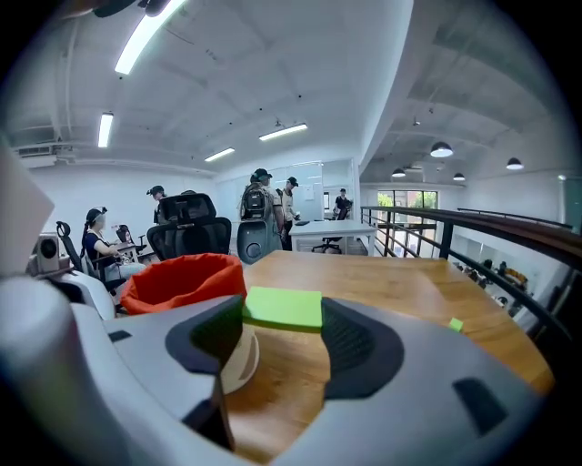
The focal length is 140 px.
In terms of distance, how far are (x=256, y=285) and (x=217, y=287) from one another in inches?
14.98

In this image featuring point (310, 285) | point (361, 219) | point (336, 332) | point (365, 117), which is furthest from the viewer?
point (361, 219)

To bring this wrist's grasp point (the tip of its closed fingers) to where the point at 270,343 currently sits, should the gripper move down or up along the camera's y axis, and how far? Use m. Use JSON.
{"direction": "down", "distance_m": 0.186}

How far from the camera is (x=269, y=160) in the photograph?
4234 mm

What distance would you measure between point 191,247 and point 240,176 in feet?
14.99

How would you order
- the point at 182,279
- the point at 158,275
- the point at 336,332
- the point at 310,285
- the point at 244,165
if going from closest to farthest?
the point at 336,332, the point at 158,275, the point at 182,279, the point at 310,285, the point at 244,165

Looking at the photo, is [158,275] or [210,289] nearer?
[210,289]

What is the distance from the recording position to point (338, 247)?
2.90m

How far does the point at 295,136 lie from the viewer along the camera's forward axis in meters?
3.78

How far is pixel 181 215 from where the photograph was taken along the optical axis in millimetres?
636

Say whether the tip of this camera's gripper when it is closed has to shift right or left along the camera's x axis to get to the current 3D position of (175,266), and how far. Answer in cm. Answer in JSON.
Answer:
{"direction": "left", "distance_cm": 20.2}

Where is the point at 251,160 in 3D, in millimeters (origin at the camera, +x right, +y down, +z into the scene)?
(-1113, -2513, 4441)

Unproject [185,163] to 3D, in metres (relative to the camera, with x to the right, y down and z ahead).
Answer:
(-3.311, -2.327, 3.772)

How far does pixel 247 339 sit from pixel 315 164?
437.4 centimetres

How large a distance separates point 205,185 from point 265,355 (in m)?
5.90

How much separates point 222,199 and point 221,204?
18.6 cm

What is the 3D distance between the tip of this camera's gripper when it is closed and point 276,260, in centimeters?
63.6

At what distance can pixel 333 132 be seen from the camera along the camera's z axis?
11.106 ft

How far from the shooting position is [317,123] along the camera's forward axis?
3.29 metres

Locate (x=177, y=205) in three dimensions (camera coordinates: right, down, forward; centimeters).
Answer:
(-55.1, -14.1, 61.0)

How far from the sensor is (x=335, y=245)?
2.92 metres

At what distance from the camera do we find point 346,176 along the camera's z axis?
4212mm

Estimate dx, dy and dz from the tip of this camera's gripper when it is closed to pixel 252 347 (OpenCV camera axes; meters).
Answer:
(-0.045, 0.142, 0.083)

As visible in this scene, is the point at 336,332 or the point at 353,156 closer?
the point at 336,332

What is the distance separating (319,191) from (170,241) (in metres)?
3.89

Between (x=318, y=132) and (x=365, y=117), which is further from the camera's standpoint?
(x=318, y=132)

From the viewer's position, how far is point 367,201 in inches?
207.79
